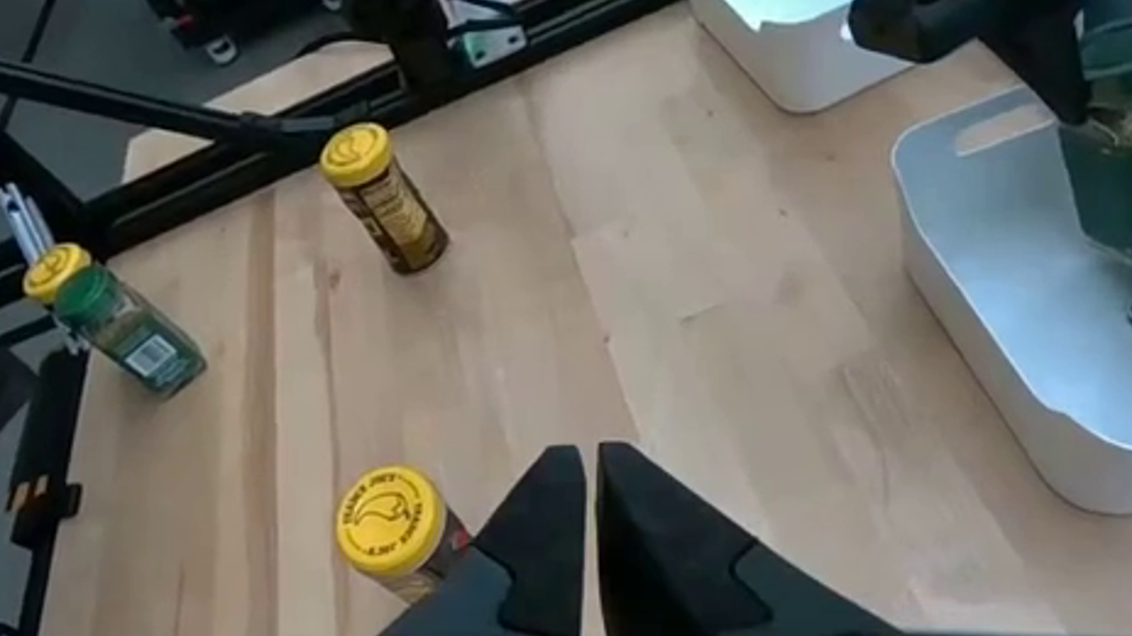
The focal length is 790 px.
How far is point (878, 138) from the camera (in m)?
0.506
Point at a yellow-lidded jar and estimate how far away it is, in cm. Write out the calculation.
Pixel: (399, 532)
Edge pixels: (360, 570), (438, 492)
Size in pixels = sqrt((438 - 360)**2 + (570 - 492)**2) = 110 px
True size ~ 4.7 cm
Depth = focal length * true size / size in pixels = 790 * 4.7 / 110 = 33.8 cm
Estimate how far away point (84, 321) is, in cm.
54.0
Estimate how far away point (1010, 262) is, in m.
0.424
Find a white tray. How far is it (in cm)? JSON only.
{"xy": [1025, 289], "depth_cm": 41.3}
